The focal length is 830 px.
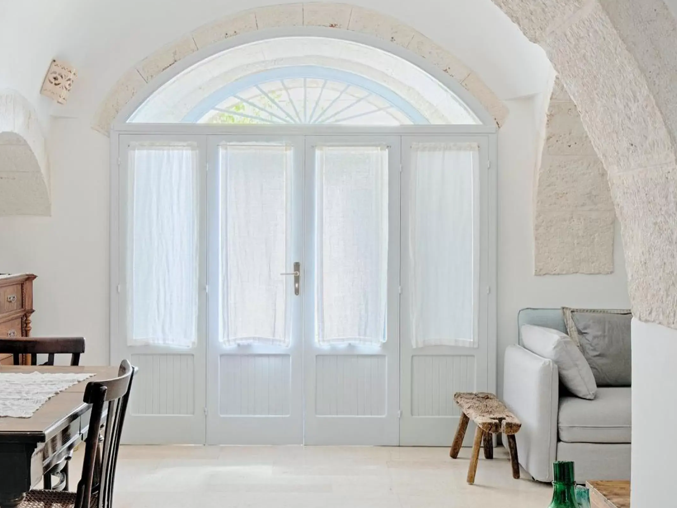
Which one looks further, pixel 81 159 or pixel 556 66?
pixel 81 159

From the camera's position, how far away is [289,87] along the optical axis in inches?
229

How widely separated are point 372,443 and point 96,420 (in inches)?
133

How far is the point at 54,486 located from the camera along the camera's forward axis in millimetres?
3228

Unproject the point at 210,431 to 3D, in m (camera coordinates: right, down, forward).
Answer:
(-0.85, 1.18, 5.51)

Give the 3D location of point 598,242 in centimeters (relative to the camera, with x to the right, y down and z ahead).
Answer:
(173, -8, 561)

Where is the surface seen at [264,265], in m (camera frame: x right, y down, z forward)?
(-0.49, 0.07, 5.52)

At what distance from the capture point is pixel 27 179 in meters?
5.25

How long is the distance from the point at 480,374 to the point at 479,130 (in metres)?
1.63

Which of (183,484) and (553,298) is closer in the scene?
(183,484)

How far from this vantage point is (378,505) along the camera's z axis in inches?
170

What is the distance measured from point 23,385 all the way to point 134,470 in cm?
218

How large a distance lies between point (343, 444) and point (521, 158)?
226 cm

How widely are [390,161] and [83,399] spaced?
11.1ft

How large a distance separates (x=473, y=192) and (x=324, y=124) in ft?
3.60

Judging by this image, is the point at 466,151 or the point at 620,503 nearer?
the point at 620,503

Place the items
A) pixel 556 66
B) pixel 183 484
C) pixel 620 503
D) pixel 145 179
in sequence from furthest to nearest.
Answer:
1. pixel 145 179
2. pixel 183 484
3. pixel 620 503
4. pixel 556 66

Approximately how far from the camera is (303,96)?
19.1 feet

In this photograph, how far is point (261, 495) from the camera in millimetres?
4438

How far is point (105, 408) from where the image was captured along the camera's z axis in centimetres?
299

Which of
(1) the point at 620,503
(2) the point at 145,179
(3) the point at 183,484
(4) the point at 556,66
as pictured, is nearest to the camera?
(4) the point at 556,66

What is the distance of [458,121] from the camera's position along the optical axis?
5783mm

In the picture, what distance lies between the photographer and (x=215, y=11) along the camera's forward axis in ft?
17.2
